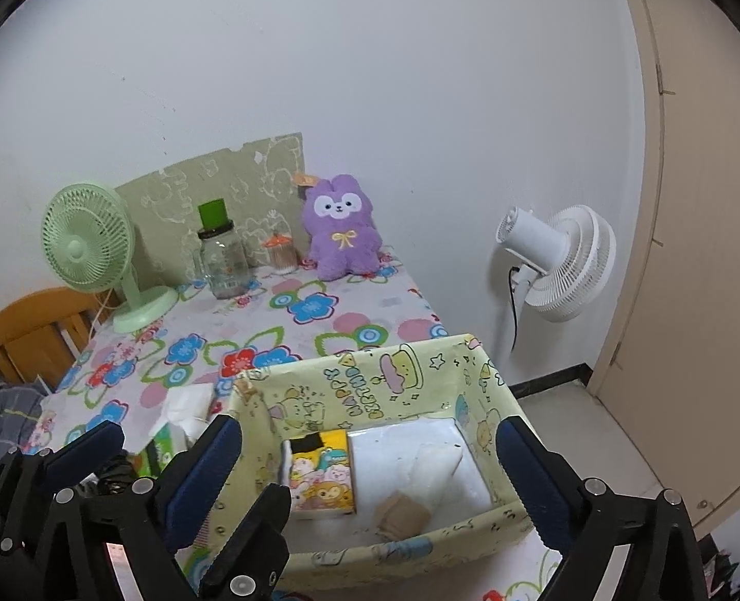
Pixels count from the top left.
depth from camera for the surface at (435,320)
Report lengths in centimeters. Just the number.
44.8

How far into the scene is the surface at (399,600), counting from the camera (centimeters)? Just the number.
14.6

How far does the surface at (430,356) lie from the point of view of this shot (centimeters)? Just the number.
24.8

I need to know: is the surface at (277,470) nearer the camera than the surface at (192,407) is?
yes

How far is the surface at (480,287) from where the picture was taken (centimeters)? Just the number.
84.3

